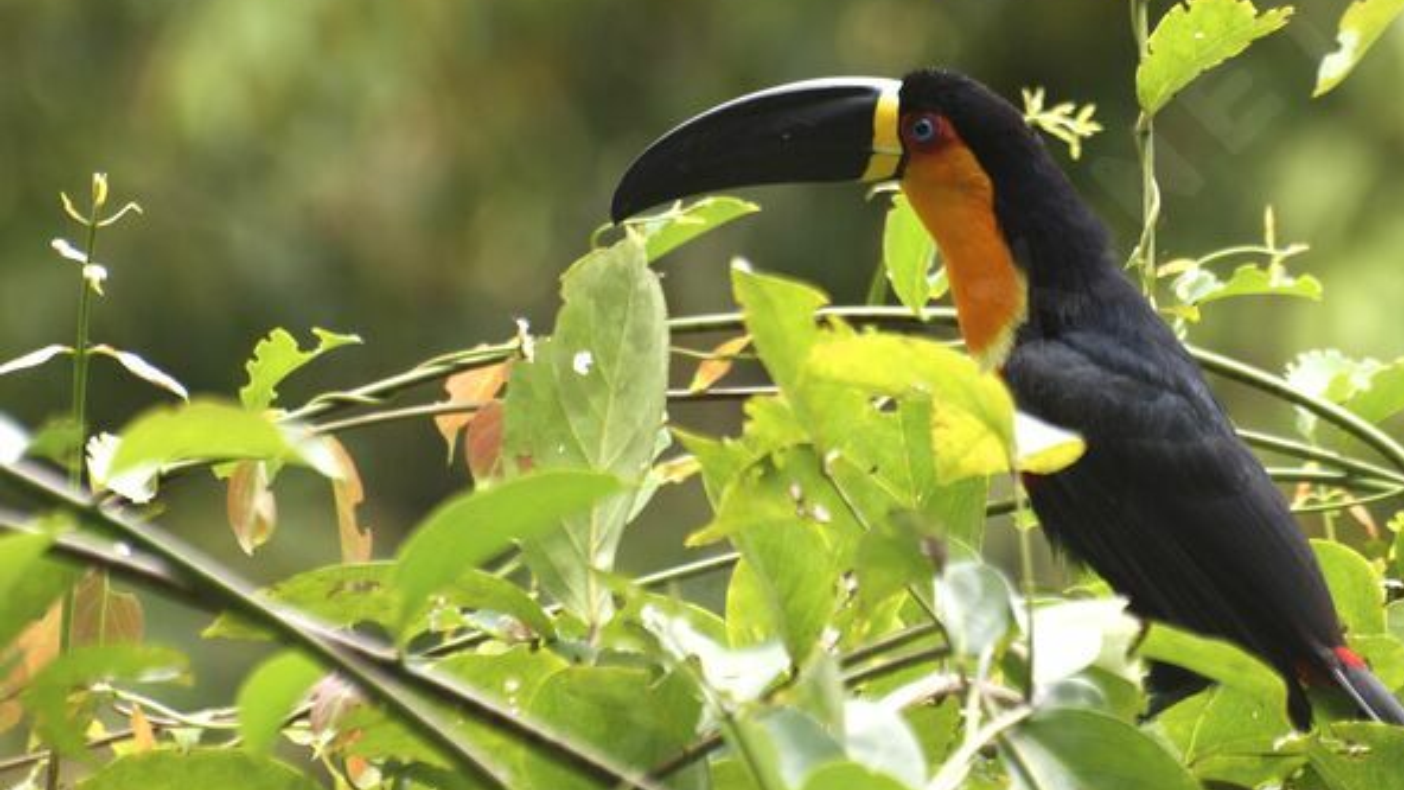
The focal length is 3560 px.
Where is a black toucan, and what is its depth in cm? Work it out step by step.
Location: (1054, 357)
Opposite edges: (798, 86), (1402, 720)
Apparent size = sqrt((1402 - 798)^2 + (720 - 86)^2) = 876 px
True size: about 32.0 cm
Depth = focal length * true size / apparent size = 3560 * 32.0 / 876 = 130.0 cm
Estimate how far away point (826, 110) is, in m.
1.344
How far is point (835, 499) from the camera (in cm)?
85.8
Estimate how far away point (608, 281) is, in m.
0.899
